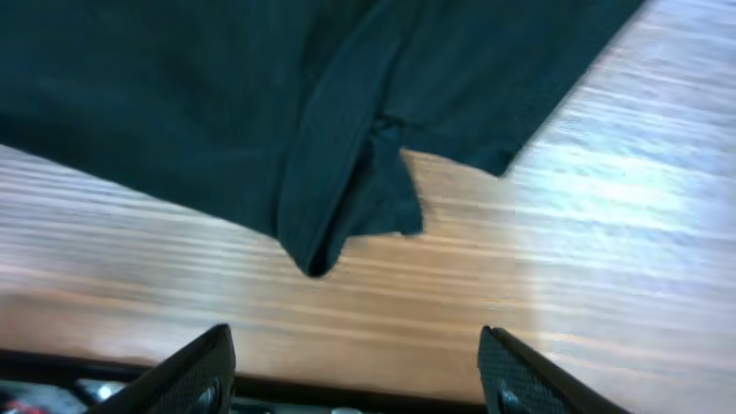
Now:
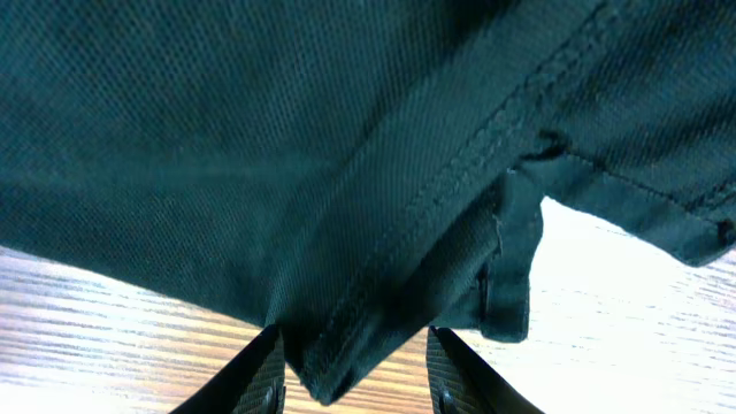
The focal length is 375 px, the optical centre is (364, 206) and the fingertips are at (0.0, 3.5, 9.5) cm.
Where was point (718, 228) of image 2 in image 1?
[498, 154]
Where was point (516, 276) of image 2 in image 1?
[406, 195]
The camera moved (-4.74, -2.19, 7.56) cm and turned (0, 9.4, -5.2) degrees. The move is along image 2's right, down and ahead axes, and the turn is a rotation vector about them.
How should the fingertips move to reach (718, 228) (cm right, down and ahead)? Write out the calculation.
In image 1: (498, 154)
Lens distortion: small
With the camera's turn undone = (498, 154) rotated by (0, -9.4, 5.2) degrees = (436, 165)
Shift in x = 436 − 718 = -282 px
Pixels from centre = 436 − 364 = 72 px
Depth = (focal length × move right − pixels from centre × move ahead) / shift = (375 × (-4.74) − 72 × 7.56) / (-282) = (-1777.5 − 544.32) / (-282) = -2321.82 / (-282) = 8.2 cm
Right of the camera = (x − centre x) × depth / focal length = (718 − 364) × 8.2 / 375 = 7.7 cm
Down from the camera = (y − centre y) × depth / focal length = (228 − 206) × 8.2 / 375 = 0.5 cm
From the fingertips = (right, down, depth) − fingertips = (7.7, 0.5, 8.2) − (0.0, 3.5, 9.5) = (7.7, -3.0, -1.3) cm
Between the fingers? no
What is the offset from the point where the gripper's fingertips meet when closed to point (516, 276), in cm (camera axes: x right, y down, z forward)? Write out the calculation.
In image 1: (406, 195)
Lens distortion: small
With the camera's turn undone = (406, 195) rotated by (0, -9.4, 5.2) degrees = (345, 196)
Shift in x = 345 − 516 = -171 px
Pixels from centre = 345 − 364 = -19 px
Depth = (focal length × move right − pixels from centre × move ahead) / shift = (375 × (-4.74) − (-19) × 7.56) / (-171) = (-1777.5 − (-143.64)) / (-171) = -1633.86 / (-171) = 9.6 cm
Right of the camera = (x − centre x) × depth / focal length = (516 − 364) × 9.6 / 375 = 3.9 cm
Down from the camera = (y − centre y) × depth / focal length = (276 − 206) × 9.6 / 375 = 1.8 cm
From the fingertips = (right, down, depth) − fingertips = (3.9, 1.8, 9.6) − (0.0, 3.5, 9.5) = (3.9, -1.7, 0.1) cm
Between the fingers? maybe
